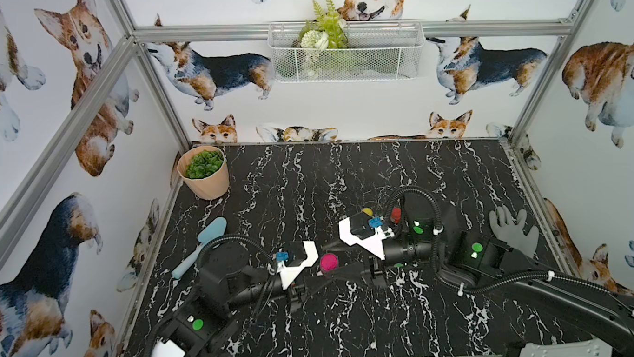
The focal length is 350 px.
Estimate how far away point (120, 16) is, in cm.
88.5
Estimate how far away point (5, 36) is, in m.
0.585
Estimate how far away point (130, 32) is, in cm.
91.9
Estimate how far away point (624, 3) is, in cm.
81.5
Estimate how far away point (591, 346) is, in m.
0.531
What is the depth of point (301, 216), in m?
1.049
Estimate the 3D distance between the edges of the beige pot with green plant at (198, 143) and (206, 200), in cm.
17.6
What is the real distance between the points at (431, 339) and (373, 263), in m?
0.406
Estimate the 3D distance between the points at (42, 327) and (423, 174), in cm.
101.6
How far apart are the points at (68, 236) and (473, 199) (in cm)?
104.2
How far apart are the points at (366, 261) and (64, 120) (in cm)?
66.7
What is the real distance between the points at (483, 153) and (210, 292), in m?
1.016
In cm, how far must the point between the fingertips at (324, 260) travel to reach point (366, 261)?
8.9
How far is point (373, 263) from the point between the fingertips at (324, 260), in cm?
9.7
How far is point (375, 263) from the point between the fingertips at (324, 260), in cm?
10.0
